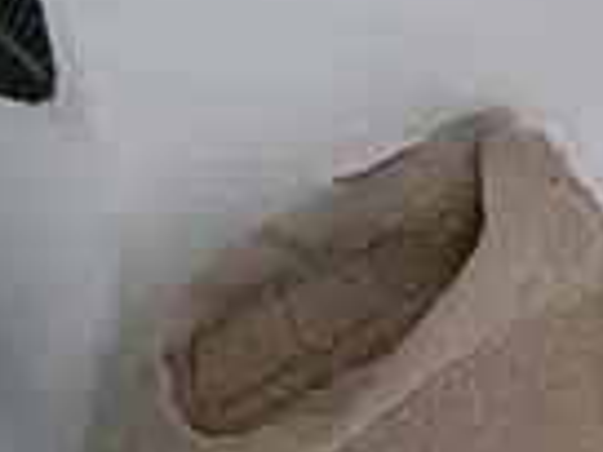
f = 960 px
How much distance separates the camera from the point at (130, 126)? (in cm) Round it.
Approximately 27 centimeters.
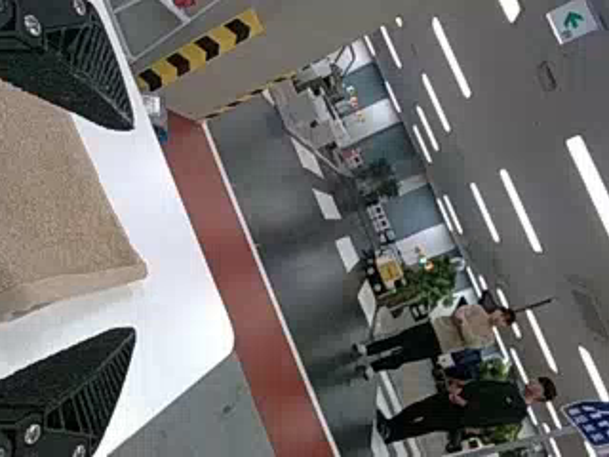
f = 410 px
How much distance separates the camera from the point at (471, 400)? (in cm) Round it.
Approximately 411 centimeters.
